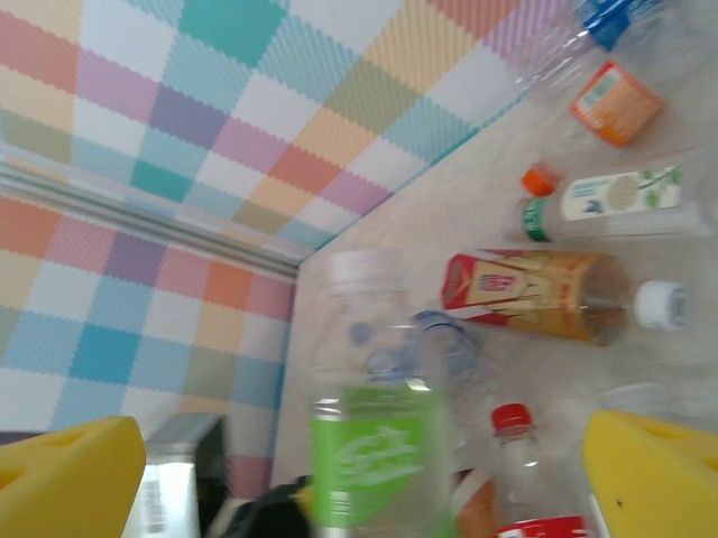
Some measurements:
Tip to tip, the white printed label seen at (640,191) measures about 76 mm.
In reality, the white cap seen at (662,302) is 31 mm wide.
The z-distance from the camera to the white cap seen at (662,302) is 260 mm.
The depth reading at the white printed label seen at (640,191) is 277 mm.
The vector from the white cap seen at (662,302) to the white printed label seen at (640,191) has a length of 71 mm.
